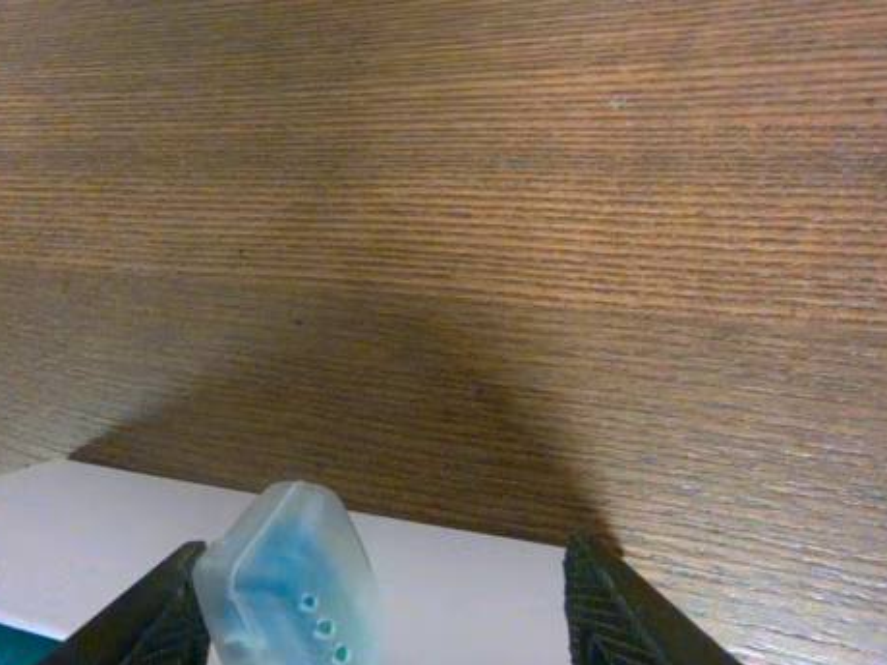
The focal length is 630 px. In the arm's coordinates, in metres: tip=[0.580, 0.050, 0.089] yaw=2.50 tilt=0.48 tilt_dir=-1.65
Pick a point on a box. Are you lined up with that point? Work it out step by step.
Box: at (20, 549)
Spot straight below the gripper: (459, 457)
Error right in the image ~ -0.094 m
Error up in the image ~ -0.016 m
Image right, in the arm's axes = (cos(yaw), sin(yaw)) = (cos(2.50), sin(2.50)) = (-0.801, 0.598)
Image up, in the arm's axes = (-sin(yaw), cos(yaw)) = (-0.598, -0.801)
Move = error right * image right + error up * image up = -0.094 * (-0.801, 0.598) + (-0.016) * (-0.598, -0.801) = (0.085, -0.043) m
Goal = tip + move = (0.580, 0.050) + (0.085, -0.043) = (0.665, 0.007) m
Distance to move = sqrt(0.085**2 + (-0.043)**2) = 0.095 m
Lined up (within 0.02 m)? 0.095 >= 0.02, so no
